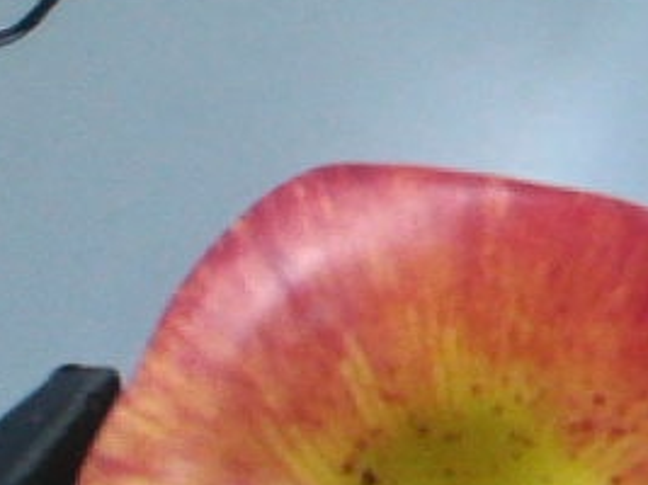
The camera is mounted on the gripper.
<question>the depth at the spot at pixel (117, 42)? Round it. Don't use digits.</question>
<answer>One hundred fifty-five centimetres.</answer>
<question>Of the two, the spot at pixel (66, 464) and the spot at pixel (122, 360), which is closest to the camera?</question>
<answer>The spot at pixel (66, 464).</answer>
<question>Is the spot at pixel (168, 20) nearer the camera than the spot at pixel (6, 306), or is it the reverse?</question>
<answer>The spot at pixel (6, 306).</answer>
